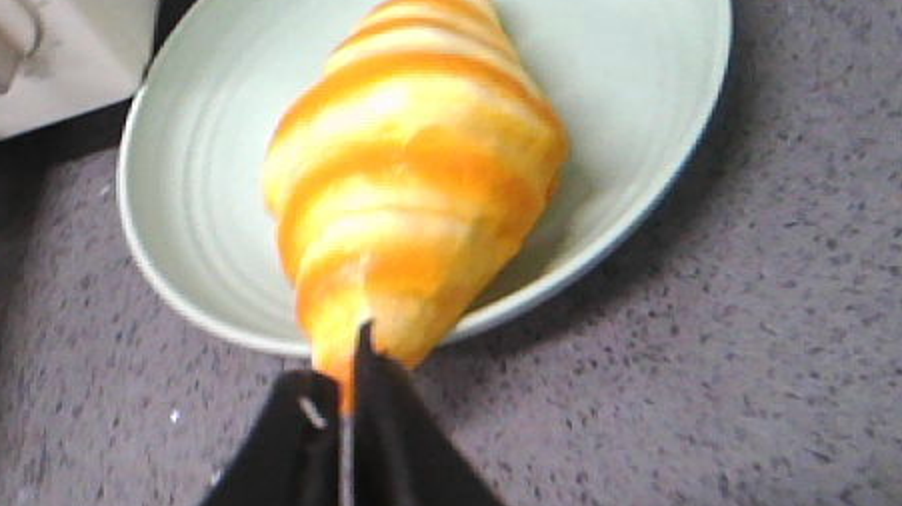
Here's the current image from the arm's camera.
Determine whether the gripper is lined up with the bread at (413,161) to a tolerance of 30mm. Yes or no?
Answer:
Yes
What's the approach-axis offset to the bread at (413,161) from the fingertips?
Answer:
122mm or so.
